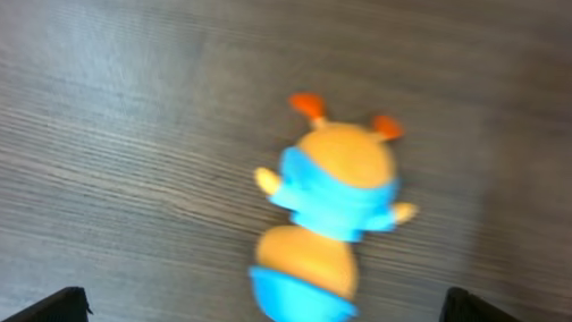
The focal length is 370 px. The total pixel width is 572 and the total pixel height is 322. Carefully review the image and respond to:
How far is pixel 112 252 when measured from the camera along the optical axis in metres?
0.20

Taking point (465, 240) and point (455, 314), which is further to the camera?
point (465, 240)

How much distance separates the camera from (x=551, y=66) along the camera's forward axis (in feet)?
0.71

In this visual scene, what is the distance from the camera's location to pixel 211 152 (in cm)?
20.5

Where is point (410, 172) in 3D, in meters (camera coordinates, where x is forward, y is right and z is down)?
(0.214, 0.071, 0.007)

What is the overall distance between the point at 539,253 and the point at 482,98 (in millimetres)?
99

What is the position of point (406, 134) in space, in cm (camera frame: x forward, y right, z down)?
(21.3, 6.8, -1.5)

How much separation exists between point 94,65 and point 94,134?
3.8cm

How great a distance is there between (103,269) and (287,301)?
0.11 meters

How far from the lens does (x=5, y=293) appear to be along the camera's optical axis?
199 mm

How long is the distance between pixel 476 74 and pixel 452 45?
2.1 centimetres

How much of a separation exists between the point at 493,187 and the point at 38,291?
0.27 m

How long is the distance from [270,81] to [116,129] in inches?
3.53

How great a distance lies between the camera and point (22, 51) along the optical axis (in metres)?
0.19

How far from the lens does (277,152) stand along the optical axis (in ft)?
0.68

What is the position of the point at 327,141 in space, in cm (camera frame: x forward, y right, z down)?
(17.0, 1.9, -0.9)

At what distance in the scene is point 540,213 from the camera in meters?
0.22

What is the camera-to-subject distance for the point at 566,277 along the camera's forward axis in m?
0.23

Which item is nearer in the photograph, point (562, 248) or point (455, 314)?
point (455, 314)

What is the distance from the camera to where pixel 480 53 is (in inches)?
8.42

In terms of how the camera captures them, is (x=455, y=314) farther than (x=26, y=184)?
No

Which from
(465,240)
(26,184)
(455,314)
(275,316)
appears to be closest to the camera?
(455,314)

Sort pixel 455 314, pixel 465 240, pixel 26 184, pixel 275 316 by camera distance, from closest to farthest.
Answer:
1. pixel 455 314
2. pixel 275 316
3. pixel 26 184
4. pixel 465 240
